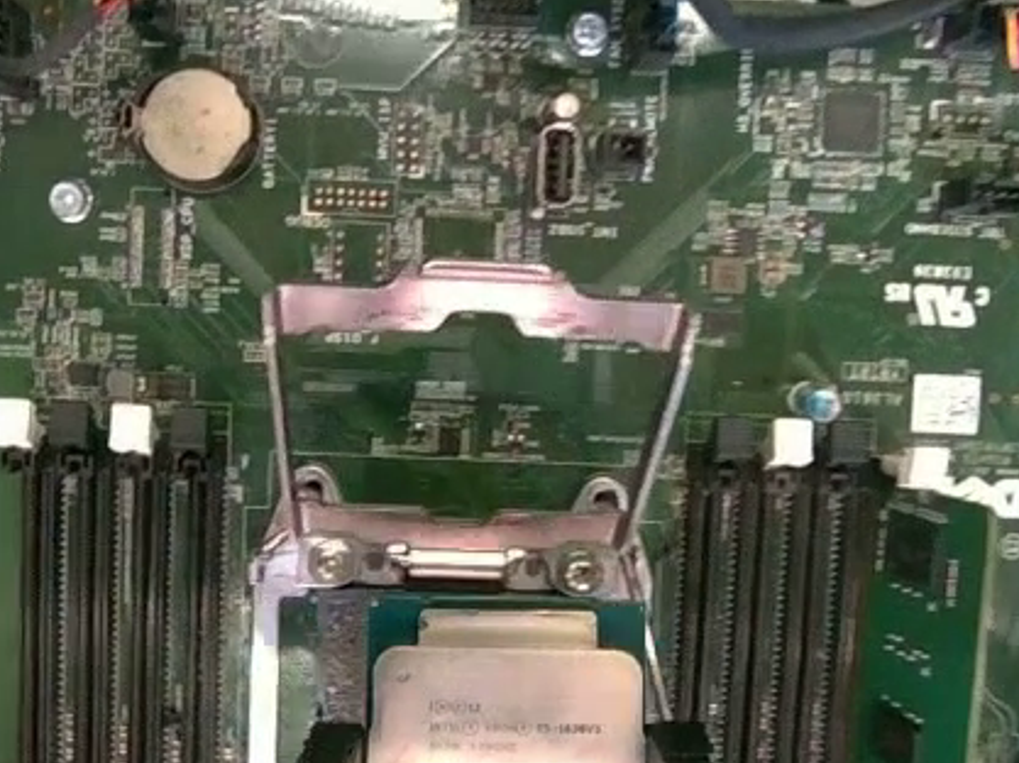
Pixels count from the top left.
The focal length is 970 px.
Question: If the robot picked up the round battery, which horizontal direction would it need to carry it to reach the cpu?
(A) left (B) right
Answer: B

Question: In the image, is the cpu down or up with respect to the round battery?
(A) down (B) up
Answer: A

Question: From what you can see, is the round battery too wide to fit between fingers opened to 0.034m?
(A) Yes (B) No
Answer: B

